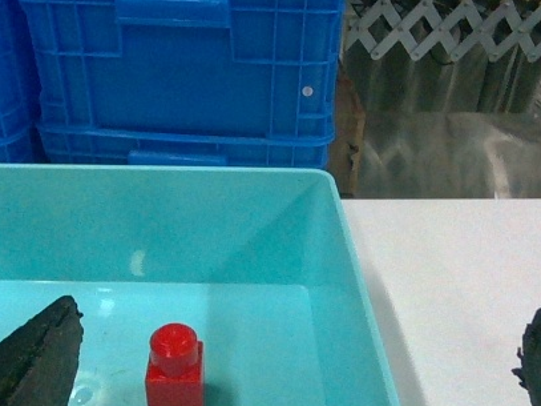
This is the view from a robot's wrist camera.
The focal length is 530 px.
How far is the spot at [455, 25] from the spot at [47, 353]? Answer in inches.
54.4 inches.
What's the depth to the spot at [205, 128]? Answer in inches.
21.8 inches.
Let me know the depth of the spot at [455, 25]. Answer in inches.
51.1 inches.
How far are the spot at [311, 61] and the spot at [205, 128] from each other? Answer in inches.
5.1 inches.
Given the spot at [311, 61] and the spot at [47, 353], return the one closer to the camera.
The spot at [47, 353].
